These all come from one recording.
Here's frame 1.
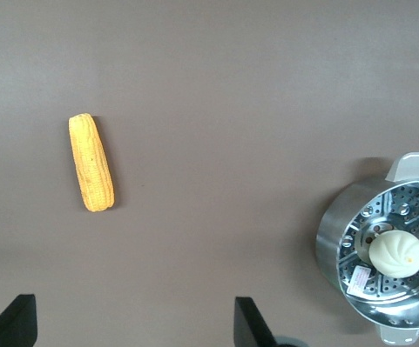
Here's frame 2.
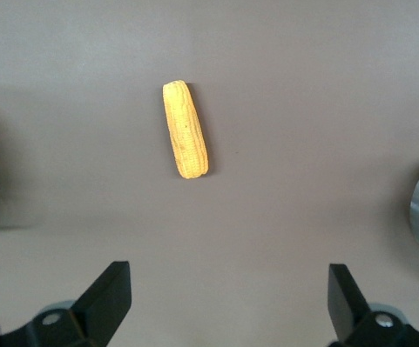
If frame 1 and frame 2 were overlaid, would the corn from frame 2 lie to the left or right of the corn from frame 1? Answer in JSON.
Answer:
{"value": "right"}
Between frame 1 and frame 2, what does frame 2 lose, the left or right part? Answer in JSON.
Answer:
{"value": "right"}
